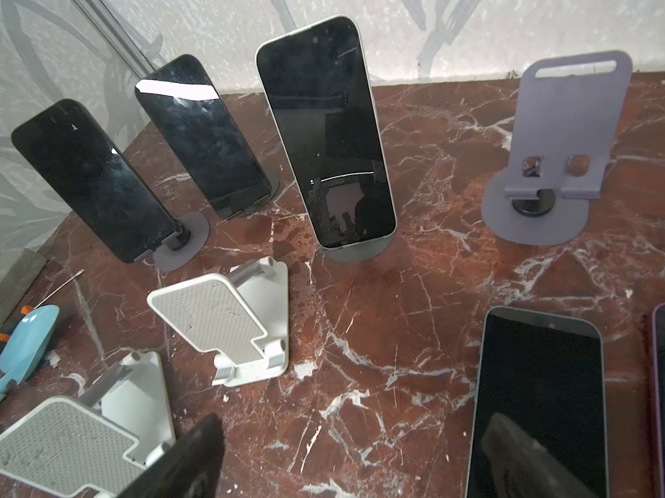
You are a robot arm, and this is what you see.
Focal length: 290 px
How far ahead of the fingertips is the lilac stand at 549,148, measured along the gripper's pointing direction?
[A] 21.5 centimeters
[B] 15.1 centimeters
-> [B] 15.1 centimeters
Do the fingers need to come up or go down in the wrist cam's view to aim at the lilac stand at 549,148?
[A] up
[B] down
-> [A] up
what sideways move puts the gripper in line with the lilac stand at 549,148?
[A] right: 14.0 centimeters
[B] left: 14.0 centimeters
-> [A] right: 14.0 centimeters
